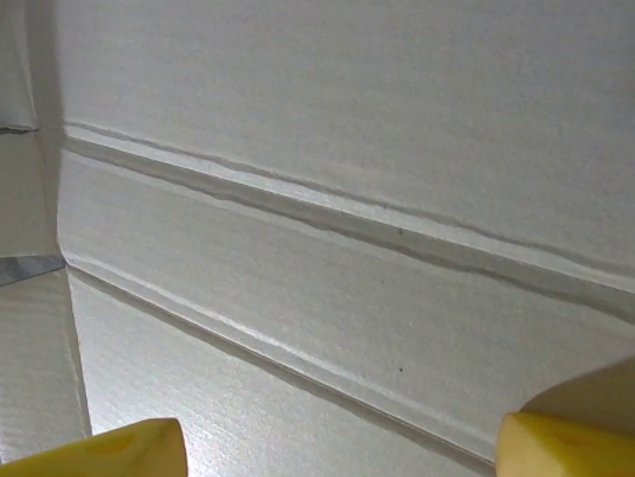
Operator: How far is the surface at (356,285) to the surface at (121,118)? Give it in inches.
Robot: 2.8
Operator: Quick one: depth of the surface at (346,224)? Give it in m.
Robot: 0.101
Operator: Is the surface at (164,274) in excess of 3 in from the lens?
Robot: Yes.
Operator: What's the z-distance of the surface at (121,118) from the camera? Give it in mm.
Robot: 130
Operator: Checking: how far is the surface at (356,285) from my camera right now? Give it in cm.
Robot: 10.3
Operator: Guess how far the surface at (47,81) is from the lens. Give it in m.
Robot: 0.144
